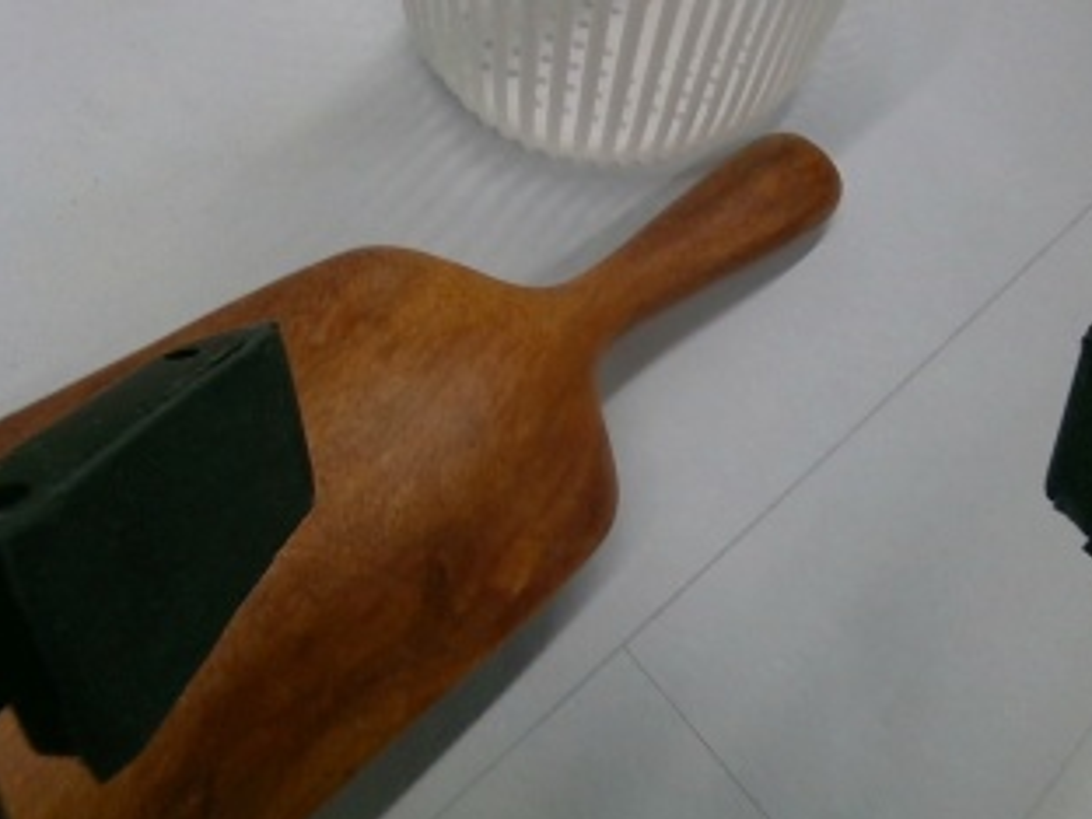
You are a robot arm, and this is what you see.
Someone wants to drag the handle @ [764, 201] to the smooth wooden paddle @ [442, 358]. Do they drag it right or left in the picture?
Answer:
left
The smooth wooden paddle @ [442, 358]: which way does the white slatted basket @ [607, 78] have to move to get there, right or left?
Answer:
left
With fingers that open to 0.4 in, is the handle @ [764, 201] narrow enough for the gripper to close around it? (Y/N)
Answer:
N
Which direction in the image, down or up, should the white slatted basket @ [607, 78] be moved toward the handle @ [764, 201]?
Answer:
down
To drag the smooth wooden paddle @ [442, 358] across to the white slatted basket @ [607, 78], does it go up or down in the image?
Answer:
up
